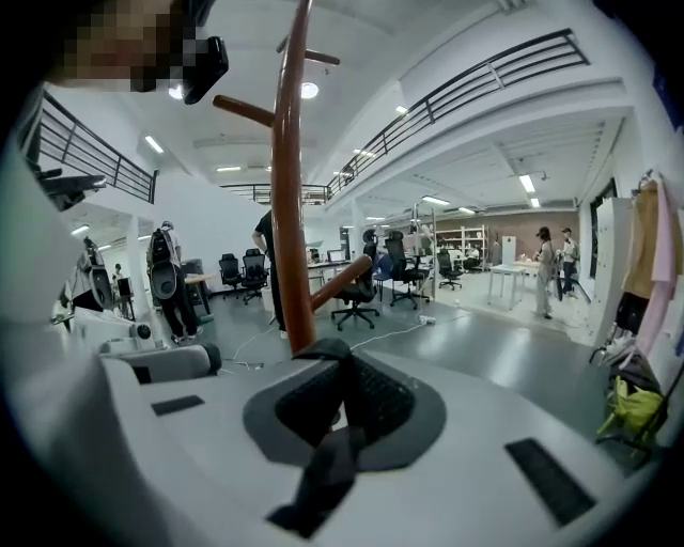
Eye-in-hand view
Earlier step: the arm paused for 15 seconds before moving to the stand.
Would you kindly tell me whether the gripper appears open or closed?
The gripper appears to be closed on the brown pole.
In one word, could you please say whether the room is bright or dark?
Bright
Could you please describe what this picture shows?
A wide fisheye view of a bright indoor workspace with office chairs, desks, several people and railings along an upper level, with a brown pole with pegs and a pale gripper in the foreground.
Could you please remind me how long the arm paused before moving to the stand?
The arm paused for 15 seconds.
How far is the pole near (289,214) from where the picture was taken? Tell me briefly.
0.5 feet or so.
